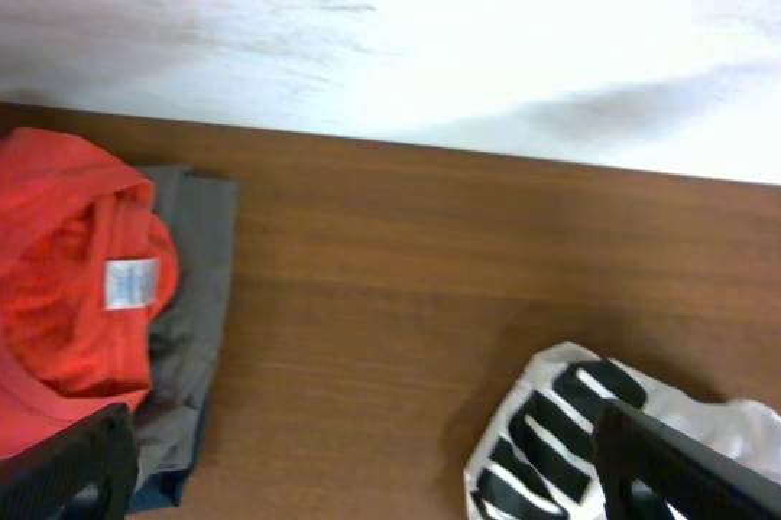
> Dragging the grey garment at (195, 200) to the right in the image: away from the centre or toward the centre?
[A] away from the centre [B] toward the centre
B
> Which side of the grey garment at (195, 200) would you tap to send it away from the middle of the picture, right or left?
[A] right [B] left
A
